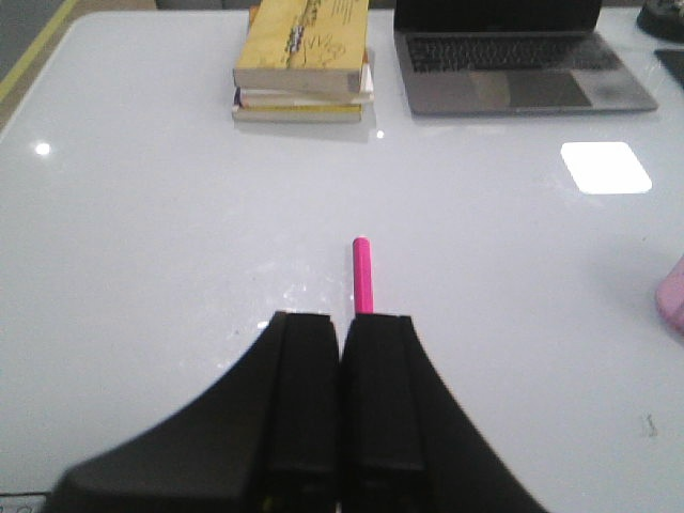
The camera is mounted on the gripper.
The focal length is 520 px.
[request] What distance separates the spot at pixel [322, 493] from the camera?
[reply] The depth is 72 millimeters.
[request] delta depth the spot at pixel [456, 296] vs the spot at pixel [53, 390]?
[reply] The spot at pixel [456, 296] is 63 millimeters farther back.
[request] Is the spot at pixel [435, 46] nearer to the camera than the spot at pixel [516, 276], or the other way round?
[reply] I'd say the spot at pixel [516, 276].
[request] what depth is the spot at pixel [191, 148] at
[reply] About 581 millimeters.
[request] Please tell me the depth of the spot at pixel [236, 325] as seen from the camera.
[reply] 427 millimeters.
